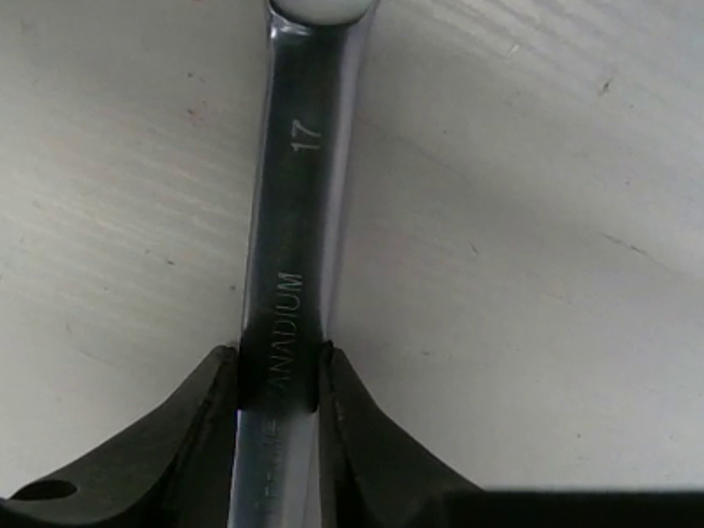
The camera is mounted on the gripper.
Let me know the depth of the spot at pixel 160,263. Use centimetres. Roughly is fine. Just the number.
14

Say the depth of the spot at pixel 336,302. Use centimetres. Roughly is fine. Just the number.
14

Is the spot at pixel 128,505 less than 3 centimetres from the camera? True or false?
false

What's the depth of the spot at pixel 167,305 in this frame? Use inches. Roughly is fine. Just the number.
6

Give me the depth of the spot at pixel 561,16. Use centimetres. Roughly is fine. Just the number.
12

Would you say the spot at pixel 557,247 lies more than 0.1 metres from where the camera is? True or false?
true

